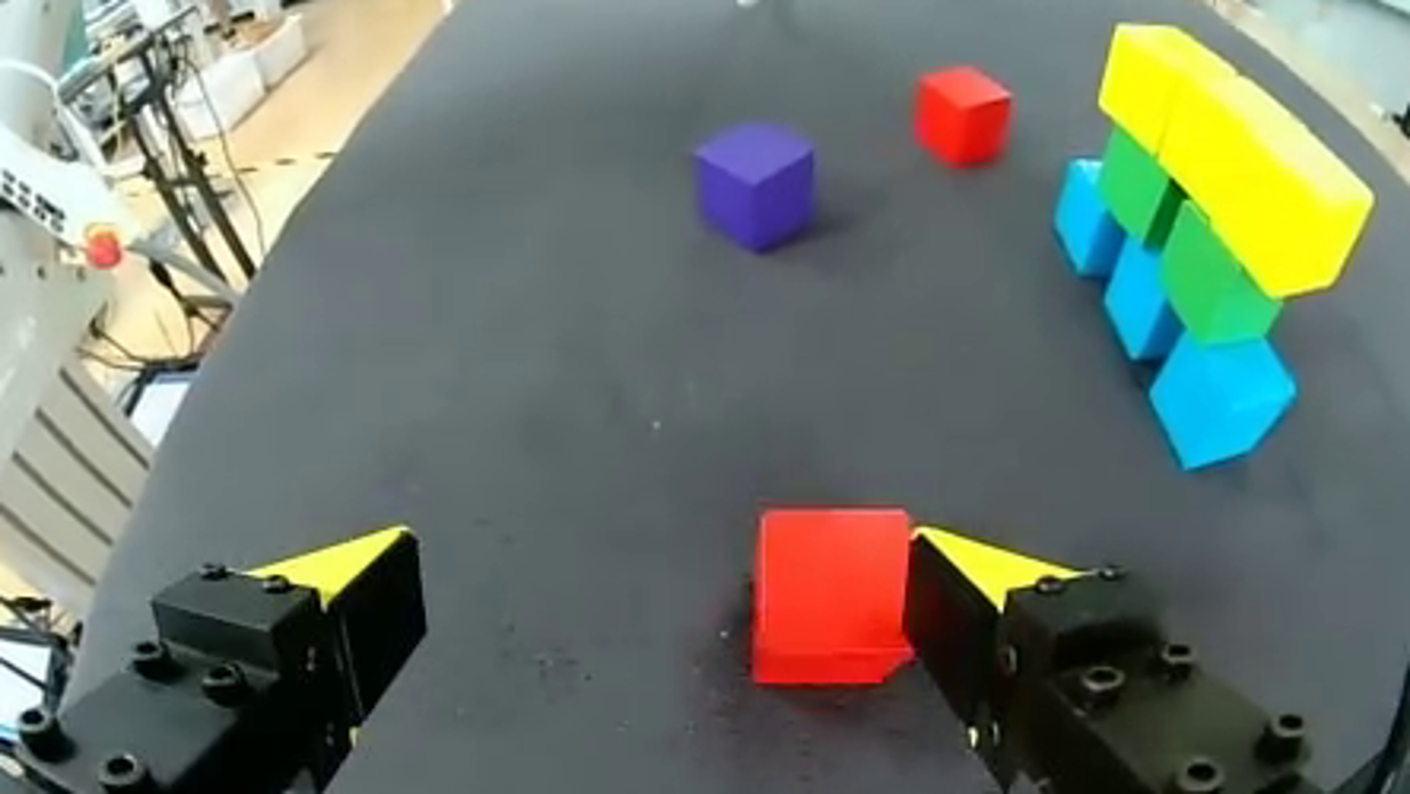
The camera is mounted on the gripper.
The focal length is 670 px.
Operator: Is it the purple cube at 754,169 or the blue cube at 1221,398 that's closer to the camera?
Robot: Pretty sure it's the blue cube.
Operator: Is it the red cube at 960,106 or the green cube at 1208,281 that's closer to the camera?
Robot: Pretty sure it's the green cube.
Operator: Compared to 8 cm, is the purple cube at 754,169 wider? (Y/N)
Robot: N
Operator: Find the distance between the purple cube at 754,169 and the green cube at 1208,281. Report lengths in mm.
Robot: Best guess: 145 mm.
